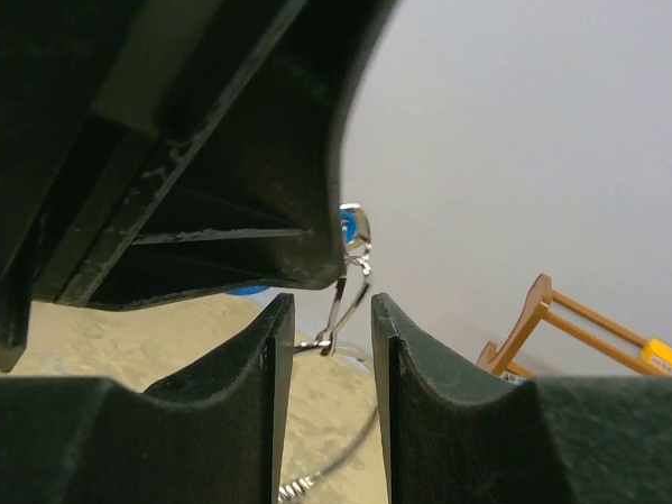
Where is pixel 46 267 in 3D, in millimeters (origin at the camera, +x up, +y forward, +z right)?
(-3, 73, -48)

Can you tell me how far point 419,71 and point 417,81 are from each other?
0.014 metres

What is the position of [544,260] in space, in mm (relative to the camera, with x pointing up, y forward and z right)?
(-13, 648, 308)

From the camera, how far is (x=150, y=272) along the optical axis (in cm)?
9.8

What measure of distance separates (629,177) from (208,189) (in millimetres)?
654

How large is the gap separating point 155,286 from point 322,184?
4.4 centimetres

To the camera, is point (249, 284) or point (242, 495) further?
point (249, 284)

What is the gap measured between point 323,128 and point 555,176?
0.631m

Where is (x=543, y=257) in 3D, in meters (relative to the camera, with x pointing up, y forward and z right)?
(-0.008, 0.648, 0.307)

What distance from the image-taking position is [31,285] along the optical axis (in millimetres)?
69

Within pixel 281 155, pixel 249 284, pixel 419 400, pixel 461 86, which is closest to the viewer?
pixel 419 400

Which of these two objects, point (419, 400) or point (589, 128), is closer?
point (419, 400)

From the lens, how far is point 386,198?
2.380 feet

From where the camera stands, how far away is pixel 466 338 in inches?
28.29

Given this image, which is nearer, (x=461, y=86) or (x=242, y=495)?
(x=242, y=495)

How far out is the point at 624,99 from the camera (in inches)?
22.35

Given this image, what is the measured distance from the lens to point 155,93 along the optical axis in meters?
0.049

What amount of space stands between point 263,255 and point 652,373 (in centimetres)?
49.2

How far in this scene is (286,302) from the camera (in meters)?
0.133

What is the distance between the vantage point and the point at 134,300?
9.3cm

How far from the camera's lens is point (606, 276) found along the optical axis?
0.620 meters

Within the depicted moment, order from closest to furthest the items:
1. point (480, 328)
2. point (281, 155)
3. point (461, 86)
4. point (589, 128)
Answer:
1. point (281, 155)
2. point (589, 128)
3. point (461, 86)
4. point (480, 328)
